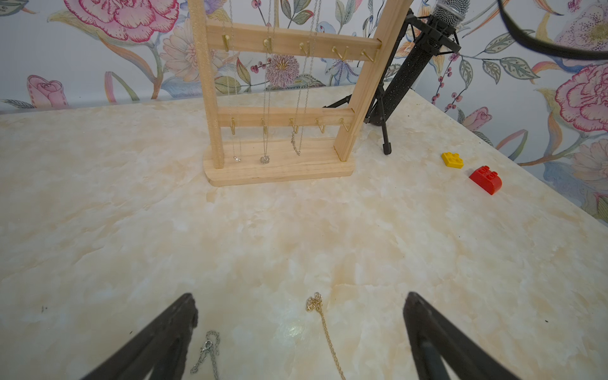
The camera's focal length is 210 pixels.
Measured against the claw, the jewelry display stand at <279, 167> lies left.
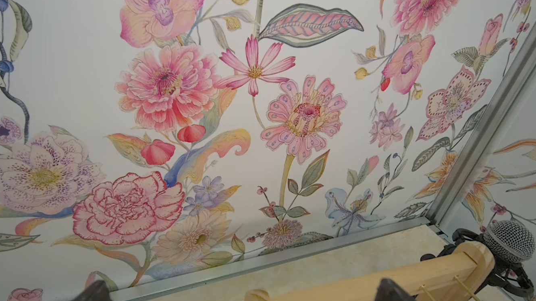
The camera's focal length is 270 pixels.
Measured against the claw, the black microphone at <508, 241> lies right.
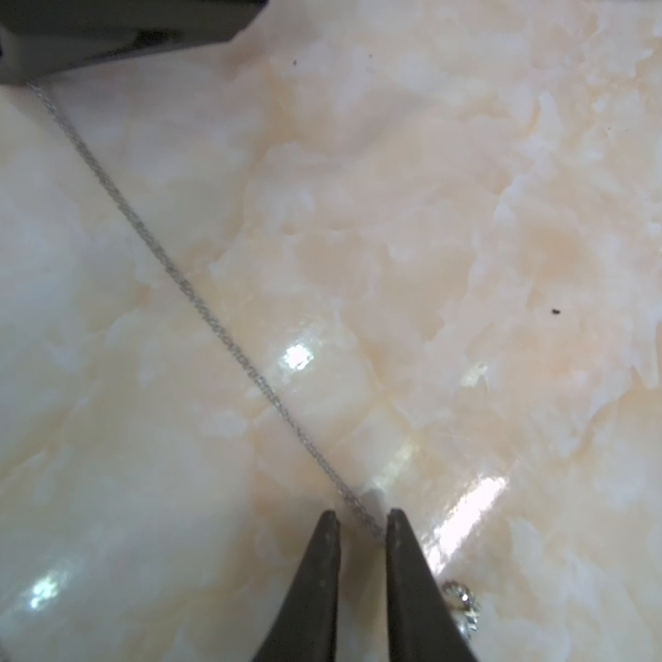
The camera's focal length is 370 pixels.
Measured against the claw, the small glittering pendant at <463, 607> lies right.
